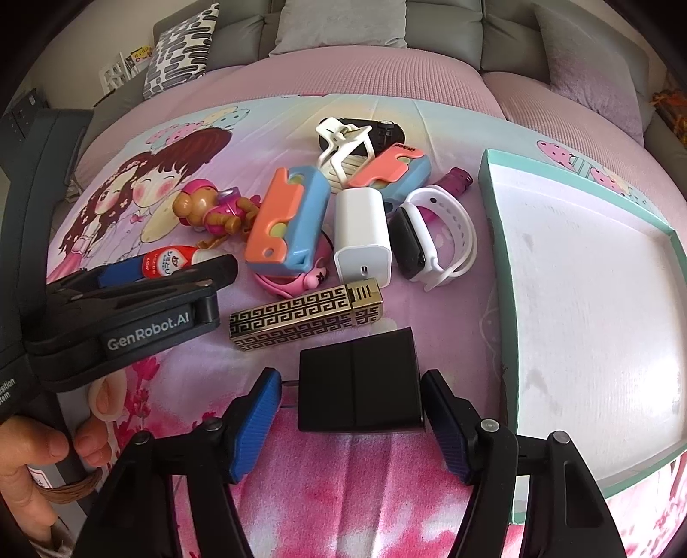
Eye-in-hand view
Roughly how long would you say the gold patterned box is?
78 millimetres.
I'd like the distance from the camera to the gold patterned box.
126 millimetres.
Does the gold patterned box stretch wider than 10 millimetres? Answer yes or no.
Yes.
How far from the white watch near (x=413, y=249) is the gold patterned box near (x=349, y=304)?
43 millimetres.
